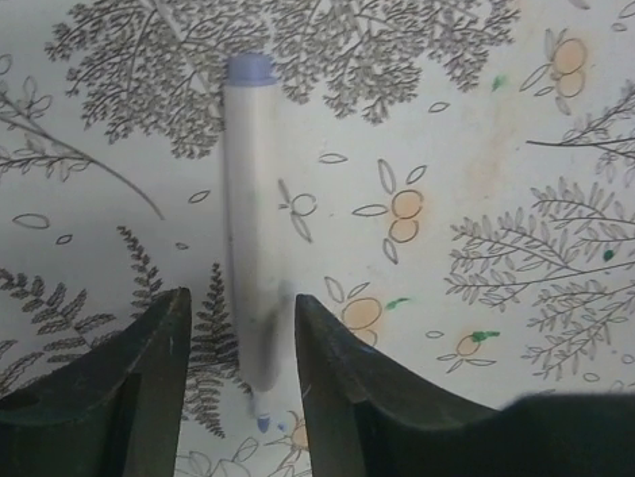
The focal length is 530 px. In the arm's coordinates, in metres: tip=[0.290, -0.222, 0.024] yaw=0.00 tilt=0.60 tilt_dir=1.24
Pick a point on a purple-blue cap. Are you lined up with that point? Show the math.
Purple-blue cap: at (249, 70)
Where the gripper would land if it went straight down: (237, 297)
Error right in the image ≈ 0.003 m
Error up in the image ≈ 0.062 m
Image right, in the arm's axes = (cos(yaw), sin(yaw)) = (cos(0.00), sin(0.00)) = (1.000, 0.000)
Image up, in the arm's axes = (-sin(yaw), cos(yaw)) = (0.000, 1.000)
Move = error right × image right + error up × image up = 0.003 × (1.000, 0.000) + 0.062 × (0.000, 1.000) = (0.003, 0.062) m
New position = tip + move = (0.290, -0.222) + (0.003, 0.062) = (0.293, -0.160) m
Distance to move = √(0.003² + 0.062²) = 0.062 m
Lined up (within 0.02 m)? 0.062 ≥ 0.02, so no
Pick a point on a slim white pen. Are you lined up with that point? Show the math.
Slim white pen: at (251, 156)
Where the gripper would land if it went straight down: (237, 297)
Error right in the image ≈ 0.004 m
Error up in the image ≈ 0.041 m
Image right, in the arm's axes = (cos(yaw), sin(yaw)) = (cos(0.00), sin(0.00)) = (1.000, 0.000)
Image up, in the arm's axes = (-sin(yaw), cos(yaw)) = (0.000, 1.000)
Move = error right × image right + error up × image up = 0.004 × (1.000, 0.000) + 0.041 × (0.000, 1.000) = (0.004, 0.041) m
New position = tip + move = (0.290, -0.222) + (0.004, 0.041) = (0.294, -0.181) m
Distance to move = √(0.004² + 0.041²) = 0.041 m
Lined up (within 0.02 m)? 0.041 ≥ 0.02, so no
